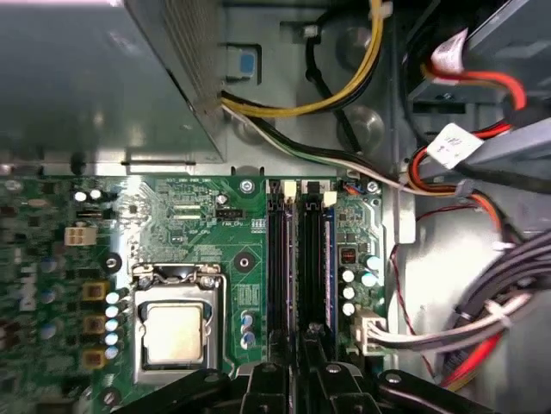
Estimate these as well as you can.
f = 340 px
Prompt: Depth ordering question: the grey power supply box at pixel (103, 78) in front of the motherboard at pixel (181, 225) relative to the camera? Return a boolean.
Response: True

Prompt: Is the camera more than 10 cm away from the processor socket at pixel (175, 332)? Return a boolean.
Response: True

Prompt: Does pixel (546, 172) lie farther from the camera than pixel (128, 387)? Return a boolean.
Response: False

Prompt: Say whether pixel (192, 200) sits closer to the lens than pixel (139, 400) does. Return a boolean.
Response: False

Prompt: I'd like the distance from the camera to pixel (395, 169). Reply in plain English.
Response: Maybe 20.6 cm.

